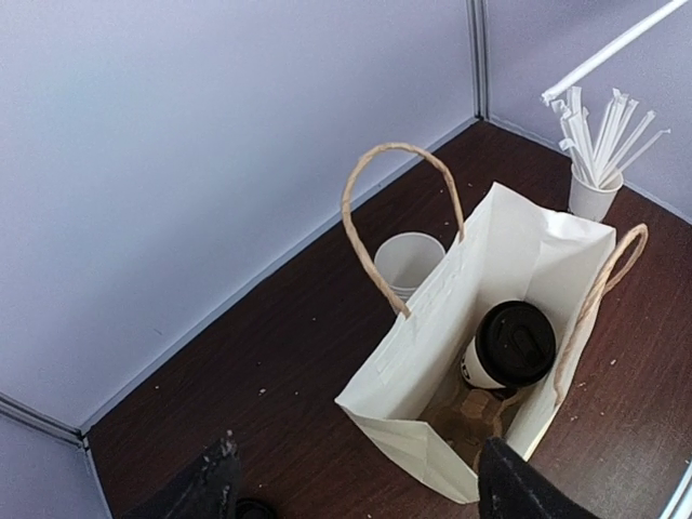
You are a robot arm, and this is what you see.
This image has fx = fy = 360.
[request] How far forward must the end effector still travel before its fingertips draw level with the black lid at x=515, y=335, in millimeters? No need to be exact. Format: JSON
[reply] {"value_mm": 212}
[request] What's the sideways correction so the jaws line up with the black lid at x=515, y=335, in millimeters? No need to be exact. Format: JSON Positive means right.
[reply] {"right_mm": 153}
